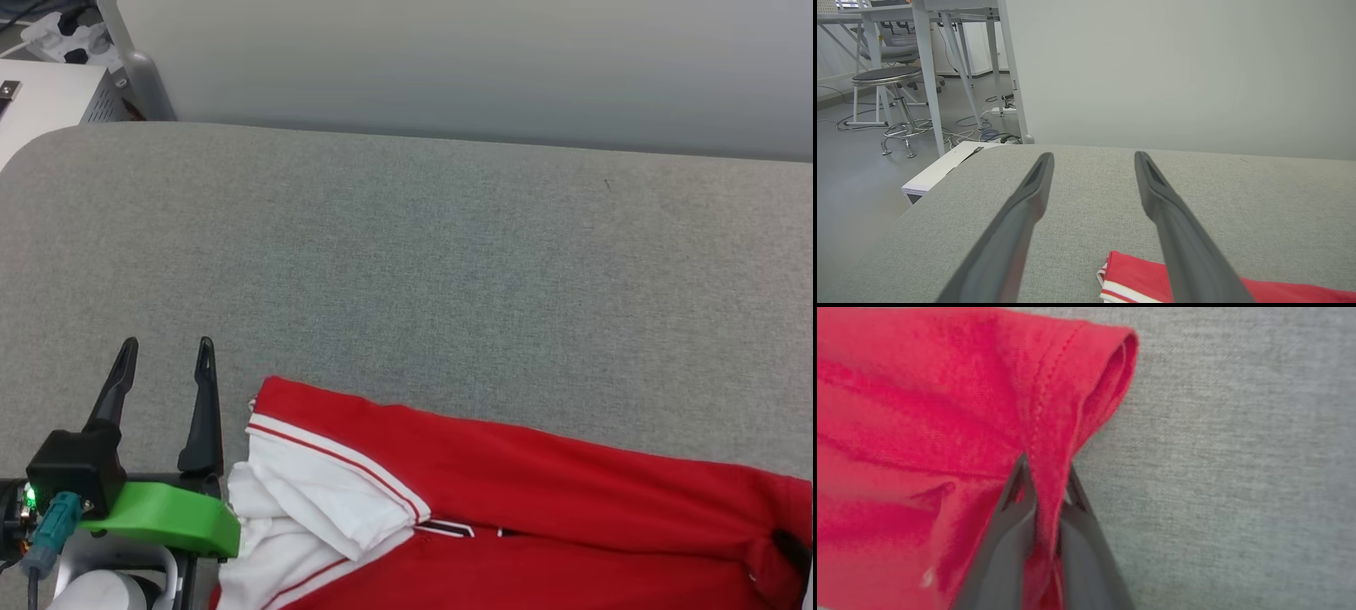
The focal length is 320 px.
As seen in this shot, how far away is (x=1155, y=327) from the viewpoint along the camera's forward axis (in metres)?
0.111

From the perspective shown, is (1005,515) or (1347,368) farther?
(1347,368)

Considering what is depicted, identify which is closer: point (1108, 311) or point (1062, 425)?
point (1062, 425)

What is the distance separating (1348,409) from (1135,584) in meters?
0.087

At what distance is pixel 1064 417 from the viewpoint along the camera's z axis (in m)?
0.089

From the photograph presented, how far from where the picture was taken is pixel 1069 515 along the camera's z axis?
0.081 m

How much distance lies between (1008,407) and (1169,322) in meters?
0.061

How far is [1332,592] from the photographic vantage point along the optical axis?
0.115m

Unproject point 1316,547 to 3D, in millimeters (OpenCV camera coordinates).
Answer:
(71, 27, 114)

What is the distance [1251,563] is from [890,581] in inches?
5.10

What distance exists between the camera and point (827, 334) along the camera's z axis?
0.106m

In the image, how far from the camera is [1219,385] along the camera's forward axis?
0.366ft

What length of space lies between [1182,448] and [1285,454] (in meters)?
0.031

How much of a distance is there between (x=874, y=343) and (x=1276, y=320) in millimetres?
139

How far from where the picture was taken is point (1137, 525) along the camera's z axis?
0.117 meters

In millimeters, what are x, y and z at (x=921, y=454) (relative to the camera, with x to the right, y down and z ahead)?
(-61, -1, 112)

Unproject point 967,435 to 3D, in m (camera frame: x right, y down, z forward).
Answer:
(-0.042, -0.008, 0.110)

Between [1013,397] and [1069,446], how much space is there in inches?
1.16

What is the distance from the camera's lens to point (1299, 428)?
0.111m

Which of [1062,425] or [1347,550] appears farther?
[1347,550]

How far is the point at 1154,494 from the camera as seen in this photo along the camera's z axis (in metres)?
0.116
